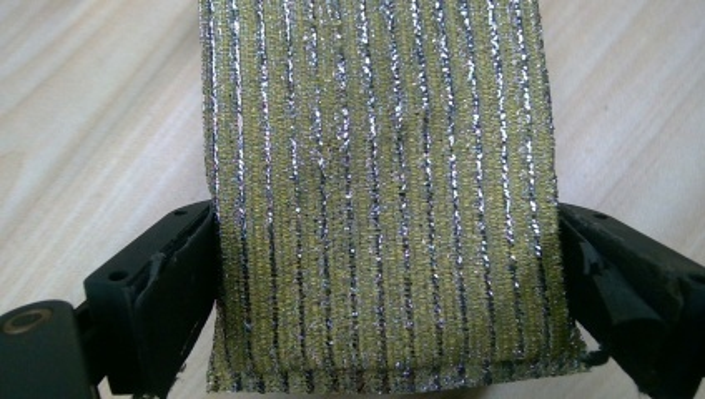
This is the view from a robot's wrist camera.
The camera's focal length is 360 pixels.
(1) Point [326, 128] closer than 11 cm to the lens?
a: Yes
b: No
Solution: a
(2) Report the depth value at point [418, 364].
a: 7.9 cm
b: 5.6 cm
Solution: a
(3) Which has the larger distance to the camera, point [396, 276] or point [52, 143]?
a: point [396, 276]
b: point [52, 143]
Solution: b
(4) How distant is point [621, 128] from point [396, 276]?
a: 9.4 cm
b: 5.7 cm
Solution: a
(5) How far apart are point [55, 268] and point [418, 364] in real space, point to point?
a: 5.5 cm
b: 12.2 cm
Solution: b
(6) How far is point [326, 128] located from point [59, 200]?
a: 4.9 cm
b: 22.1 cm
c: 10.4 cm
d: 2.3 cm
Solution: c
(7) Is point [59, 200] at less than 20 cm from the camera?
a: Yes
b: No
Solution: a
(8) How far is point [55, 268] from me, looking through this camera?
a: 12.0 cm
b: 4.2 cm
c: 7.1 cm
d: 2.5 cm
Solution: a
